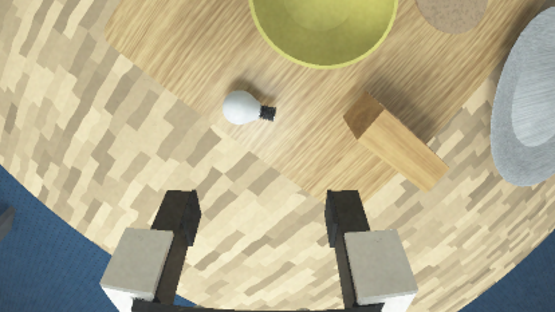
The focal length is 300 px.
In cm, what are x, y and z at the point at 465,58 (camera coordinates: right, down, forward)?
(19.2, -9.5, 25.6)

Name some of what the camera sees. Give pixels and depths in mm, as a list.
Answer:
- block (394, 142): 240 mm
- plate (544, 97): 274 mm
- bulb (245, 109): 247 mm

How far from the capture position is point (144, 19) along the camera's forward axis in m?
0.232

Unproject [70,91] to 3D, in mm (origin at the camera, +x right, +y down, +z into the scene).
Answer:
(-216, -62, 261)

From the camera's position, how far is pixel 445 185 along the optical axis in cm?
33.2

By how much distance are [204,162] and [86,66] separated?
157 millimetres

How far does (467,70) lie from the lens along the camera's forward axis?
262 millimetres

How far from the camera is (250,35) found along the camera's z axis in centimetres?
24.4

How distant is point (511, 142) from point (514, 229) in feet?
0.647

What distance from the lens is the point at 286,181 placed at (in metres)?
0.318

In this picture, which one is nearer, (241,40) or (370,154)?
(241,40)

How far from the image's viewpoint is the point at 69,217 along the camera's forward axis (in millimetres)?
341

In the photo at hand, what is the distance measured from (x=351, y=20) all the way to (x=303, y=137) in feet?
0.387

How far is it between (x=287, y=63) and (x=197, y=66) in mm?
80

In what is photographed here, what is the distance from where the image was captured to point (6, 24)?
0.715ft

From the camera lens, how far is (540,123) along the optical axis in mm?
291
